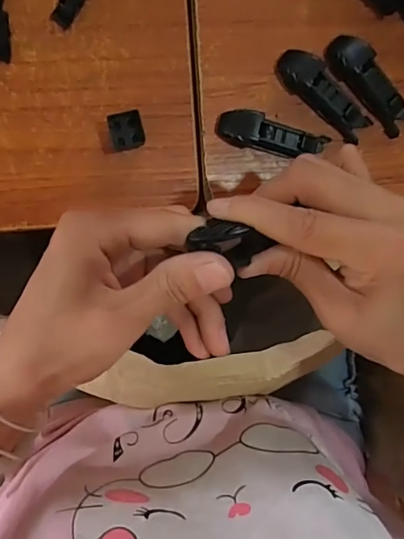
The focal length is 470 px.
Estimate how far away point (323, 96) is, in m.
0.290
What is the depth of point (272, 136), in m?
0.290
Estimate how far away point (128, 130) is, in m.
0.275
